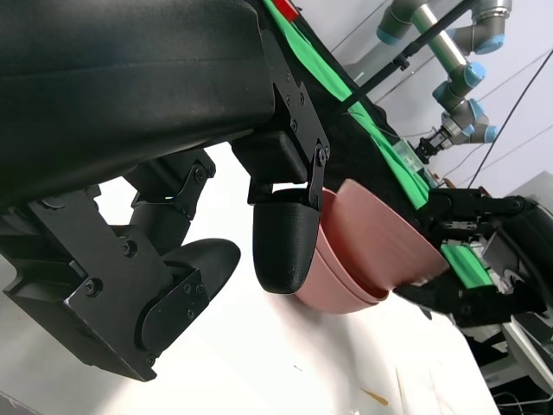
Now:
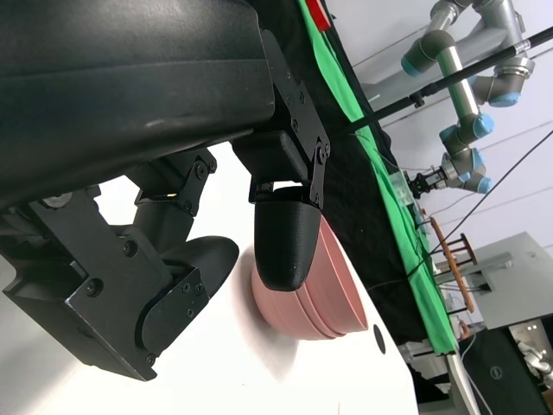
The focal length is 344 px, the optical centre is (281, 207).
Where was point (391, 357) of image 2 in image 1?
[439, 322]
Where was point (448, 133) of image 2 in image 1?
[440, 91]
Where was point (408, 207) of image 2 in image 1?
[419, 173]
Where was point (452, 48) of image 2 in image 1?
[424, 6]
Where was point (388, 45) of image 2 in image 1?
[360, 21]
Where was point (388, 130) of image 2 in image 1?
[381, 104]
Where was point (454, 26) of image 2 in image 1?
out of view
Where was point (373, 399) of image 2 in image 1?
[430, 364]
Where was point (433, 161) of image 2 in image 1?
[433, 122]
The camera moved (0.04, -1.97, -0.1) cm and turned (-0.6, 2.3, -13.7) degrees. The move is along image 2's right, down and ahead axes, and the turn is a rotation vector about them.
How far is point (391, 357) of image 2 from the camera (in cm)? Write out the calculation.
Match in image 1: (439, 322)
Lens distortion: small
With the camera's turn undone = (439, 322) rotated by (0.6, -2.3, 13.7) degrees = (392, 348)
Shift in y = 348 - 357 = -9 px, too small to triangulate
Estimated depth: about 70.9 cm
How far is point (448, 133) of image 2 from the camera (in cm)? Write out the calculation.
Match in image 1: (440, 91)
Lens distortion: small
With the camera's turn undone = (440, 91) rotated by (0.6, -2.3, 13.7) degrees = (447, 128)
Shift in y = 128 - 133 = -5 px, too small to triangulate
Estimated depth: about 134.7 cm
